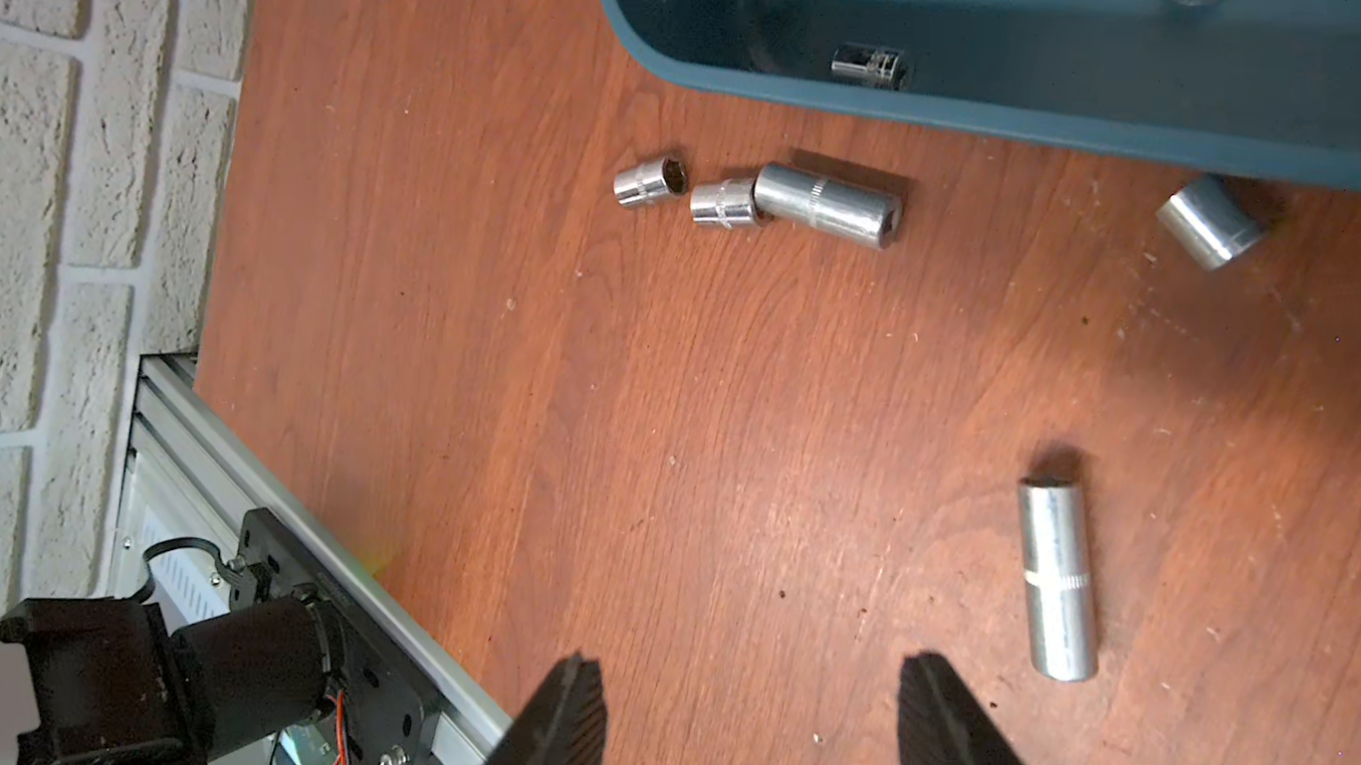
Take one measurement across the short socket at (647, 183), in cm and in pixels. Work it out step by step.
Actual size ~ 2.8 cm
Edge pixels: (616, 195), (685, 170)
Size in pixels = sqrt((685 - 616)**2 + (195 - 170)**2) = 73 px
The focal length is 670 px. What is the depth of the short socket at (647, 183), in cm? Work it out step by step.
Depth = focal length * actual size / size in pixels = 670 * 2.8 / 73 = 25.7 cm
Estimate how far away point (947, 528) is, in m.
0.207
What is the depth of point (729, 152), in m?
0.250
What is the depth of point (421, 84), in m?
0.350
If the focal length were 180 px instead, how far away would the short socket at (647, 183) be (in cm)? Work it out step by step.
Depth = focal length * actual size / size in pixels = 180 * 2.8 / 73 = 6.9 cm
